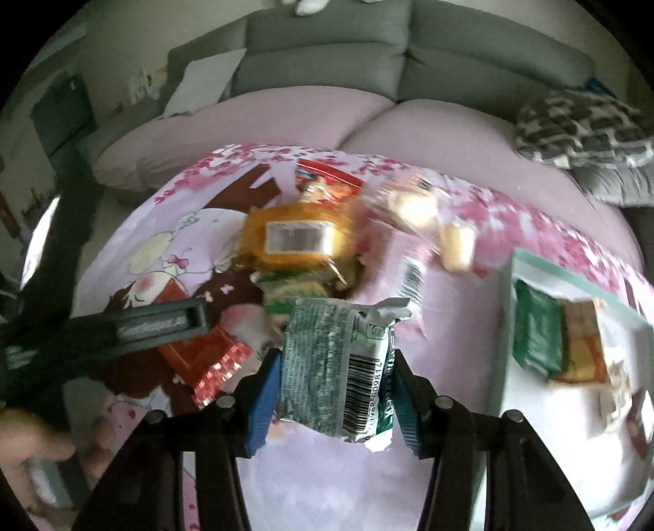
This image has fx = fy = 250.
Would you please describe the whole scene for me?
A black gripper reaches over a table covered with a pink, flowery cloth, with a green packet between its jaws. Other wrapped snacks are piled on the table, and an open tray on the right holds a few more. A sofa with cushions stands in the background.
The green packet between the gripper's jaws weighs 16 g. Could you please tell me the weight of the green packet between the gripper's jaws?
16 g
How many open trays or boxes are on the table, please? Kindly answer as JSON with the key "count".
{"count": 1}
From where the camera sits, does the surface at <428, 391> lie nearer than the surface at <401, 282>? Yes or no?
Yes
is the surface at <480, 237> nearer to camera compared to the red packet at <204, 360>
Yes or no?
No
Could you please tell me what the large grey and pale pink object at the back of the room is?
It is a sofa with grey back cushions and pale pink seats.
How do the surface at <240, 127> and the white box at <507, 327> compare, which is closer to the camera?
white box at <507, 327>
